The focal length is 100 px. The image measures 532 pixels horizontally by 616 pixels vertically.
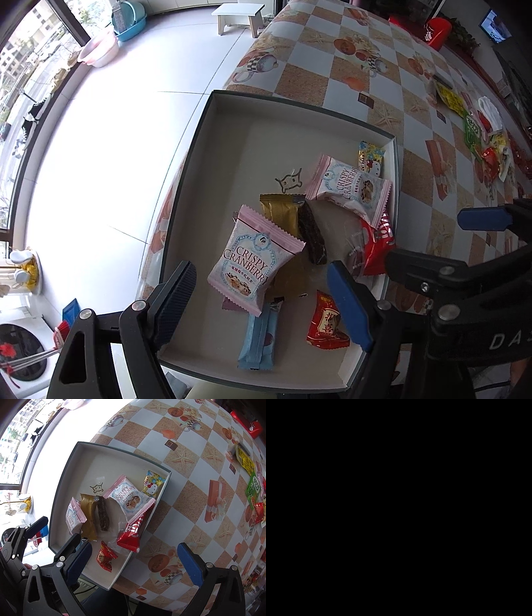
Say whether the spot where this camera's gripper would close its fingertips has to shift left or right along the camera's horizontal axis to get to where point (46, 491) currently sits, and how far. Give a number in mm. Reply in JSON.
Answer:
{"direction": "left", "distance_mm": 396}

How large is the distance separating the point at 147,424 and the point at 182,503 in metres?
0.280

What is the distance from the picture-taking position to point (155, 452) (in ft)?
0.818

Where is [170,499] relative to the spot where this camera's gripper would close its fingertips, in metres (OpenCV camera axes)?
(0.094, -0.073, 0.127)

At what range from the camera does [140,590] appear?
0.295 m

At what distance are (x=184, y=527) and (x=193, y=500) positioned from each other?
0.077 metres

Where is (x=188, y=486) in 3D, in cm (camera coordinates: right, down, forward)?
(14.8, -7.1, 24.5)

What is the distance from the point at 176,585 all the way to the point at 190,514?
0.248m

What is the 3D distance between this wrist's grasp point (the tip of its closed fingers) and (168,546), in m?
0.175

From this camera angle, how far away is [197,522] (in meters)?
0.247

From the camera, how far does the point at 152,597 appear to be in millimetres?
290

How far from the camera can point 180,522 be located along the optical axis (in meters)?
0.256

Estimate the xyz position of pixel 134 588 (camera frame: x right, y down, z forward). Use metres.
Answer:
(0.001, 0.273, 0.298)

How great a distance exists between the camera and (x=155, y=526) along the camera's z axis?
26.7cm

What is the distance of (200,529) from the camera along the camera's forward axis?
0.808 feet

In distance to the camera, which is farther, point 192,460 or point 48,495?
point 48,495

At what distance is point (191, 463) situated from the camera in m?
0.237

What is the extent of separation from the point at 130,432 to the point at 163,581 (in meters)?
0.494

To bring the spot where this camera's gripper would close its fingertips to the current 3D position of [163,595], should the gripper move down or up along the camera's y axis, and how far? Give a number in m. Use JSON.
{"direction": "down", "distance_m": 0.267}

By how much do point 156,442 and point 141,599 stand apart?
1.823 ft

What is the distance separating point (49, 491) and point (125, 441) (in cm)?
37.1

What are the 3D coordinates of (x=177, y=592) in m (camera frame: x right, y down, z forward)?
(0.163, 0.295, 0.272)

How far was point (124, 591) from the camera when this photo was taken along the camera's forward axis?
1.006 feet
